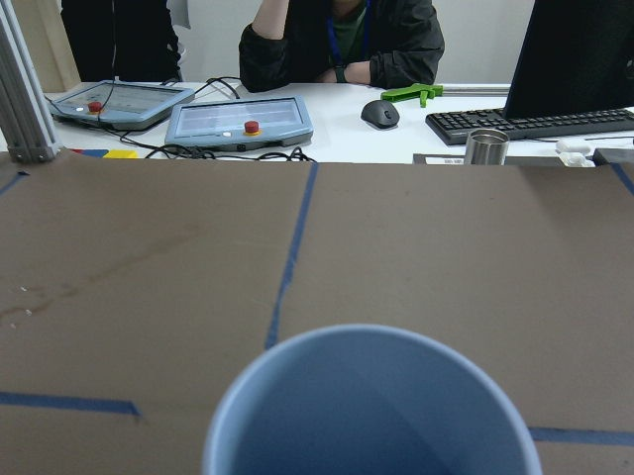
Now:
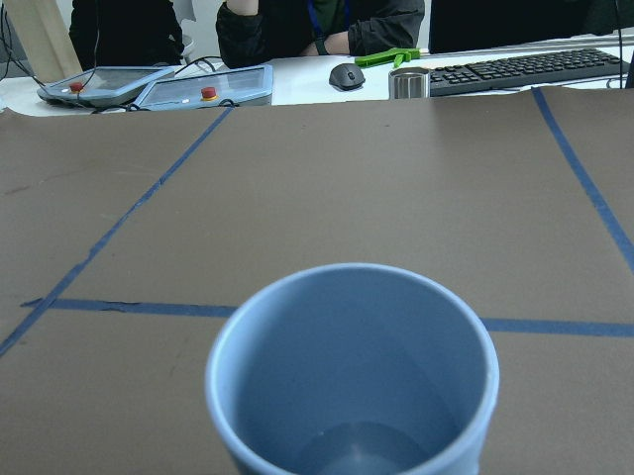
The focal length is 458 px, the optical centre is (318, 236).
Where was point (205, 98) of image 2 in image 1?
[248, 133]
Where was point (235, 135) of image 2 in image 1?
[339, 199]
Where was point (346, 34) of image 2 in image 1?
[367, 64]
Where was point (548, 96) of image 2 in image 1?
[630, 174]
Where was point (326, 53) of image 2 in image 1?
[344, 81]
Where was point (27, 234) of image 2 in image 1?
[179, 322]
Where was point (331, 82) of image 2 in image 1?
[364, 118]
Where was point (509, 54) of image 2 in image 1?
hidden
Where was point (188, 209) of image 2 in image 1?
[343, 295]
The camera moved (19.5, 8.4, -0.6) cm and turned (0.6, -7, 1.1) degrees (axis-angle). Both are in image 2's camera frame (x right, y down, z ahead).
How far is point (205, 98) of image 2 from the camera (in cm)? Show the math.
In image 1: (248, 133)
Lens distortion: small
With the camera's turn undone = (248, 133) rotated by (-0.6, 7, -1.1) degrees = (303, 140)
Parallax in x = 303 − 205 = 98 px
Pixels from centre = 303 − 318 = -15 px
Depth = (focal length × move right − pixels from centre × move ahead) ÷ parallax = (458 × 19.5 − (-15) × (-0.6)) ÷ 98 = (8931 − 9) ÷ 98 = 8922 ÷ 98 = 91.0 cm
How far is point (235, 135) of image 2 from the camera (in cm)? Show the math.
In image 1: (339, 199)
Lens distortion: small
With the camera's turn undone = (339, 199) rotated by (-0.6, 7, -1.1) degrees = (395, 202)
Parallax in x = 395 − 235 = 160 px
Pixels from centre = 395 − 318 = 77 px
Depth = (focal length × move right − pixels from centre × move ahead) ÷ parallax = (458 × 19.5 − 77 × (-0.6)) ÷ 160 = (8931 − (-46.2)) ÷ 160 = 8977.2 ÷ 160 = 56.1 cm
